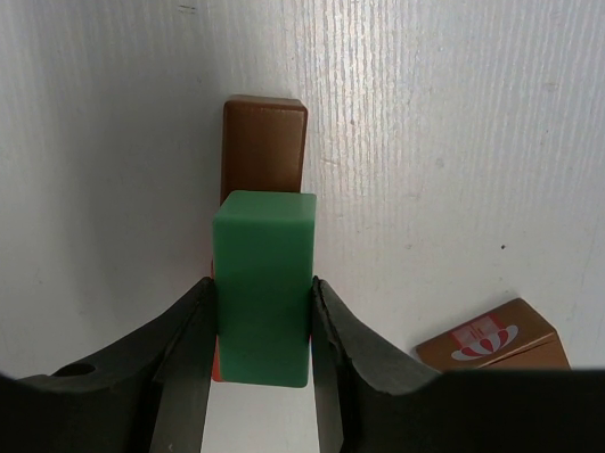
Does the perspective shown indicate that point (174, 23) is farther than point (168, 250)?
No

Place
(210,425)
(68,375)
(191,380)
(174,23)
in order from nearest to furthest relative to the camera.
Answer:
(68,375), (191,380), (174,23), (210,425)

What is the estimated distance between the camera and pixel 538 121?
0.644ft

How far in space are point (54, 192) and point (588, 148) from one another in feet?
0.77

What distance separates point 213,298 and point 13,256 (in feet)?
0.43

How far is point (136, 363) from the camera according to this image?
0.08 m

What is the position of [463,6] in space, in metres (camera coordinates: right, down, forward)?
(0.062, -0.086, 0.177)

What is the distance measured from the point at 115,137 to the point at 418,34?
12.9 cm

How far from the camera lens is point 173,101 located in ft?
0.59

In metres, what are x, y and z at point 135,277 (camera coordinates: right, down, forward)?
(-0.078, 0.024, 0.204)

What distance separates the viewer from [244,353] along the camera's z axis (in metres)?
0.14

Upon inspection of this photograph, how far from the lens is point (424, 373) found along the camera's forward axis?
0.242 ft

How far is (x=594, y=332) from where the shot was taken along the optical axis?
0.24m

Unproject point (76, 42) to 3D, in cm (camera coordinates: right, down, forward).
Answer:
(-8.7, -7.1, 16.8)

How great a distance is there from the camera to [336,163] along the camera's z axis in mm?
195

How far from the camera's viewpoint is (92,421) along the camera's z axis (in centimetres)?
4.7

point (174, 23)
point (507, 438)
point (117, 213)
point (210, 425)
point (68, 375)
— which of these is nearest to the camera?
point (507, 438)

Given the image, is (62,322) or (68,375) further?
(62,322)

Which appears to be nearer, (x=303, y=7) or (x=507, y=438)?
(x=507, y=438)

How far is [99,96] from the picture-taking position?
0.17 m

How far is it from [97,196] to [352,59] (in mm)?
121

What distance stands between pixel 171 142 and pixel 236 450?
175mm
